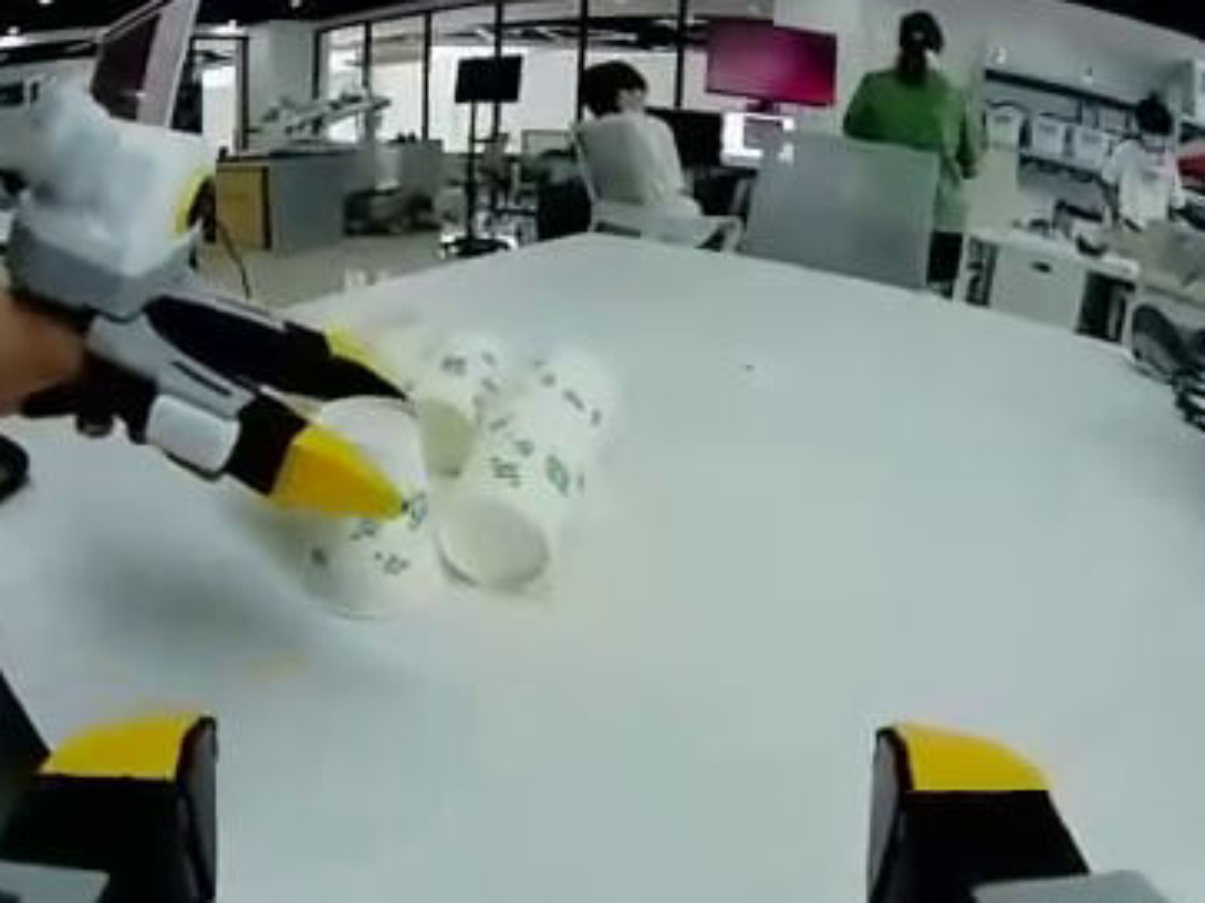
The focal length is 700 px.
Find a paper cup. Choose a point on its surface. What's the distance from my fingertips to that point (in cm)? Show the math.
Where the fingertips would meet: pixel (597, 682), depth: about 12.8 cm
Paper cup: pixel (516, 496), depth: about 30.9 cm
Forward = object depth - fingertip depth = 30.9 - 12.8 = 18.1 cm
Right of the fingertips: about -2.2 cm
Down from the fingertips: about -1.1 cm
Straight-line distance = sqrt(forward^2 + right^2 + down^2) = sqrt(18.1^2 + (-2.2)^2 + (-1.1)^2) = 18.3 cm
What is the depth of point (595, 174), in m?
2.372
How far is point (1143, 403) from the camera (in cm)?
60.7
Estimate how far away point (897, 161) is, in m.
1.414
